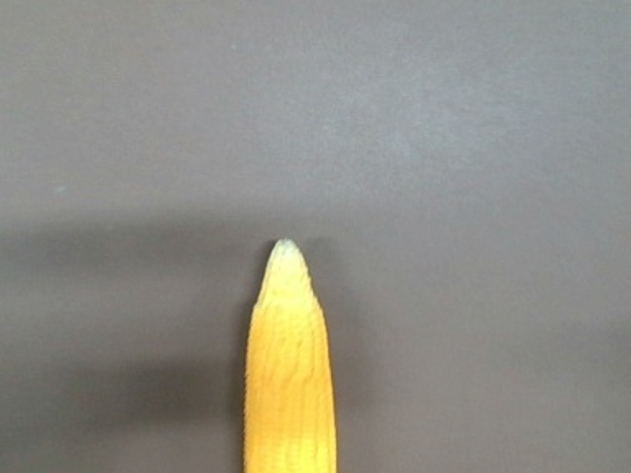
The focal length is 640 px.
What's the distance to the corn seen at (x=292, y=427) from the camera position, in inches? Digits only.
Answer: 12.2
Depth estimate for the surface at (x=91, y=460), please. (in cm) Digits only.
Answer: 35.4
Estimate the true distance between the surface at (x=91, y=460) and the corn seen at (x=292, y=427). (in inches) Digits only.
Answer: 5.1
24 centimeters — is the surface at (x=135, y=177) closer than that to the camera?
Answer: No.
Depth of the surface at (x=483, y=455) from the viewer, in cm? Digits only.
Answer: 36.4
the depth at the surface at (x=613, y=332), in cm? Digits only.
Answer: 35.9
